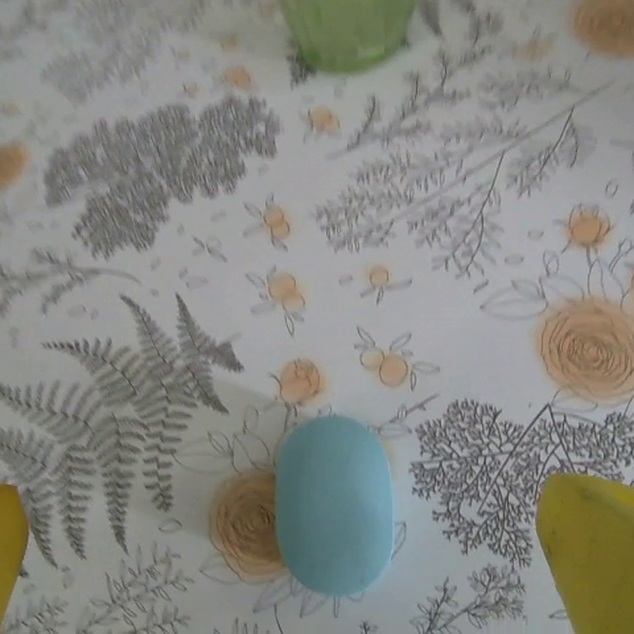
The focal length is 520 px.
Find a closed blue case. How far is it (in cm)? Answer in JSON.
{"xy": [336, 503], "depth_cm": 17.3}
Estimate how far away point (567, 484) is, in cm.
8.5
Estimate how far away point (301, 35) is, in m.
0.256
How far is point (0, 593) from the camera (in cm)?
8.8
